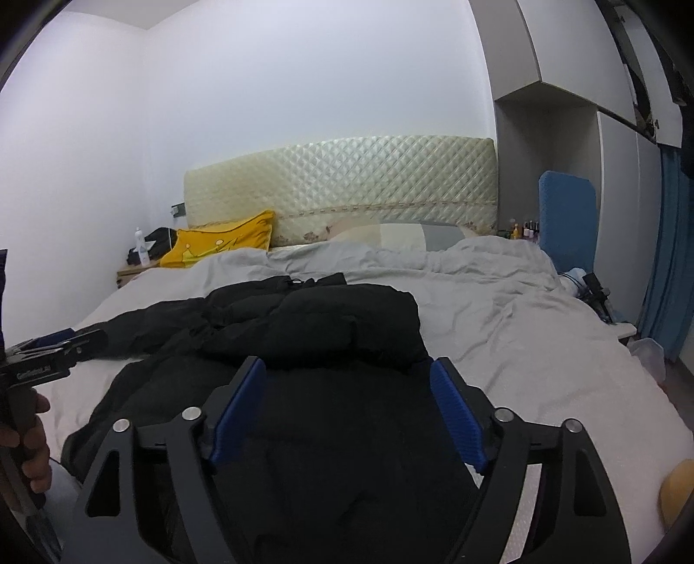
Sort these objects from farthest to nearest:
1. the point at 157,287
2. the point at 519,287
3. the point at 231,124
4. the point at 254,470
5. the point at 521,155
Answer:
the point at 231,124 → the point at 521,155 → the point at 157,287 → the point at 519,287 → the point at 254,470

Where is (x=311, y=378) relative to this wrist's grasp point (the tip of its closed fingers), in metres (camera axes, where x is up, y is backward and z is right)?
(-0.091, -0.231, -0.050)

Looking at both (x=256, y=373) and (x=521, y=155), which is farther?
(x=521, y=155)

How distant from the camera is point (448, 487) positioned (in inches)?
6.81

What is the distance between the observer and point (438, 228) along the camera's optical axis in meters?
1.009

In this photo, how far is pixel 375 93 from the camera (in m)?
1.101

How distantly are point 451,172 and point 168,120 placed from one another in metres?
1.753

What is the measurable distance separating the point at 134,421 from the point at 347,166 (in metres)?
1.259

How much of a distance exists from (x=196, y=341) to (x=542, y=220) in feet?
3.811

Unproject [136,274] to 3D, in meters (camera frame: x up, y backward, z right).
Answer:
(0.075, -1.170, -1.183)

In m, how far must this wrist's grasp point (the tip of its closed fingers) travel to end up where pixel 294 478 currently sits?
0.161

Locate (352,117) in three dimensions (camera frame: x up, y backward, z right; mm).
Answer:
(870, -1163, 33)

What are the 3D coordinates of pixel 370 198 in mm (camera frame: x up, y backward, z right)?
(429, -1234, 117)

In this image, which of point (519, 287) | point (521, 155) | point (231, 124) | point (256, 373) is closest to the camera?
point (256, 373)

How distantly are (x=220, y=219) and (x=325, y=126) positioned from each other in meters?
0.753

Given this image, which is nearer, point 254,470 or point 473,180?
point 254,470

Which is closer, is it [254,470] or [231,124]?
[254,470]

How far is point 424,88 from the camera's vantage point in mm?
1059

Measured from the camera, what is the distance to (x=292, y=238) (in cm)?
133.0

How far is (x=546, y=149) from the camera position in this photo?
3.345ft

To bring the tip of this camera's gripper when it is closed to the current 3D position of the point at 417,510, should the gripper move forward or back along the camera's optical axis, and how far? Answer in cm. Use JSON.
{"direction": "forward", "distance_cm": 2.9}

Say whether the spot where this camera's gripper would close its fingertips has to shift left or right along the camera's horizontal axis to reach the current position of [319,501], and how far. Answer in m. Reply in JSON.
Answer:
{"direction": "left", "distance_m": 0.024}

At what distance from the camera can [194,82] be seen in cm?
109.2

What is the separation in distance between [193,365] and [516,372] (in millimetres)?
542

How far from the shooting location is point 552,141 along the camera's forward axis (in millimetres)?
989

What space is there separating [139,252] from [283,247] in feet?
2.752

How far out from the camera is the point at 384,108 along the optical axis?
1.128m
